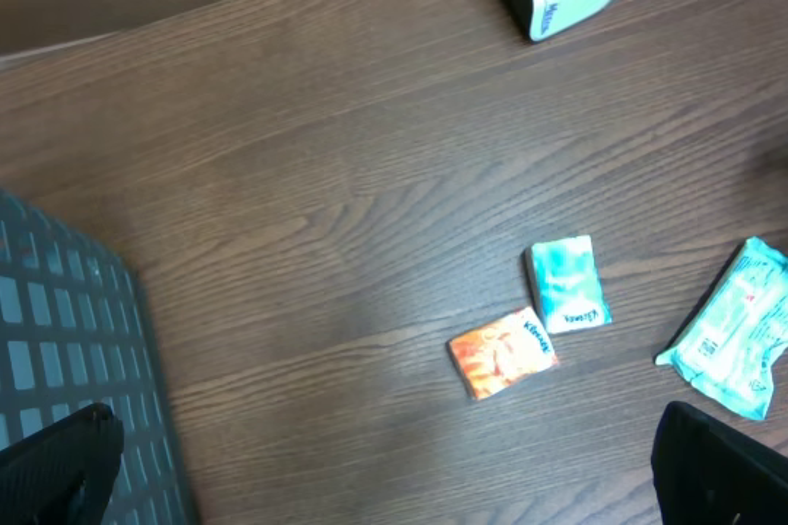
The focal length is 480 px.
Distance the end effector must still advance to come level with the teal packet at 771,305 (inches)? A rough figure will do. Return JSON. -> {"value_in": 10}
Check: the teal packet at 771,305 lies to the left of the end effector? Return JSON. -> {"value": false}
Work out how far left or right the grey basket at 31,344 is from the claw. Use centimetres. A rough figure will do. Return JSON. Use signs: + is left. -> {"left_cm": 18}
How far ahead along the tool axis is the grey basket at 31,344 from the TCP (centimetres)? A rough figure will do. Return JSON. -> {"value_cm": 14}
